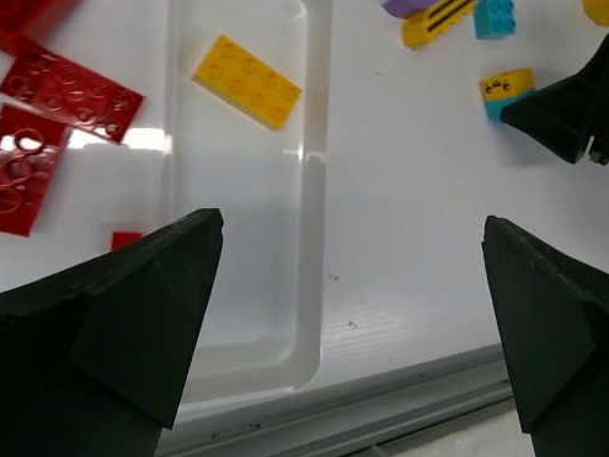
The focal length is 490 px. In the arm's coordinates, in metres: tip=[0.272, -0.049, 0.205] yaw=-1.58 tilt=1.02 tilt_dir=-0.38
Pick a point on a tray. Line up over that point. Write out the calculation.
Tray: at (321, 177)
Going straight down, the gripper lands at: (211, 203)
Error right in the picture ~ 0.069 m
Error up in the picture ~ 0.018 m
Picture right, in the arm's axes = (cos(yaw), sin(yaw)) = (cos(-1.58), sin(-1.58)) = (-0.009, -1.000)
Picture up, in the arm's axes = (-sin(yaw), cos(yaw)) = (1.000, -0.009)
Move = error right * picture right + error up * picture up = 0.069 * (-0.009, -1.000) + 0.018 * (1.000, -0.009) = (0.017, -0.069) m
New position = tip + move = (0.272, -0.049) + (0.017, -0.069) = (0.289, -0.118) m
Length of the move = sqrt(0.017**2 + (-0.069)**2) = 0.071 m
Already lined up (within 0.02 m)? 0.071 >= 0.02, so no
